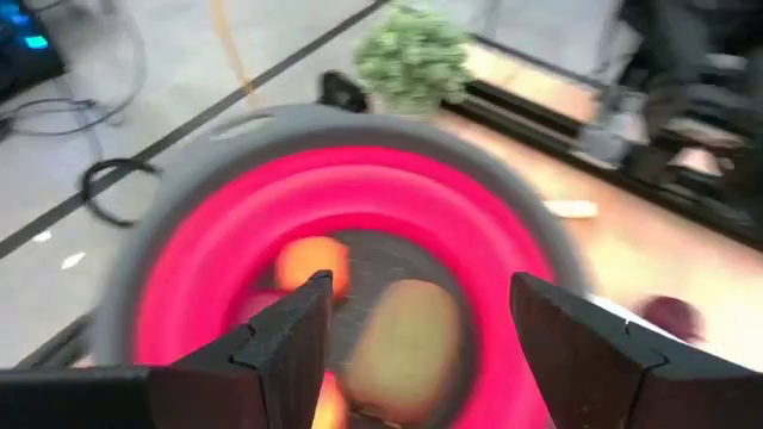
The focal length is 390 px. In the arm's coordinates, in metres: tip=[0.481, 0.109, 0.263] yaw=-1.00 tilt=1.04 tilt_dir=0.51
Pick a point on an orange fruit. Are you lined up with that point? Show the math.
Orange fruit: pixel (314, 254)
Where the gripper would land, going straight down: (393, 371)
Error right in the image ≈ -0.042 m
Error up in the image ≈ 0.068 m
Image right, in the arm's axes = (cos(yaw), sin(yaw)) = (cos(-1.00), sin(-1.00)) = (0.540, -0.841)
Image up, in the arm's axes = (-sin(yaw), cos(yaw)) = (0.841, 0.540)
Move = error right * image right + error up * image up = -0.042 * (0.540, -0.841) + 0.068 * (0.841, 0.540) = (0.035, 0.072) m
New position = tip + move = (0.481, 0.109) + (0.035, 0.072) = (0.516, 0.181) m
Distance to move = sqrt(0.035^2 + 0.072^2) = 0.080 m
Lined up (within 0.02 m)? 0.080 >= 0.02, so no
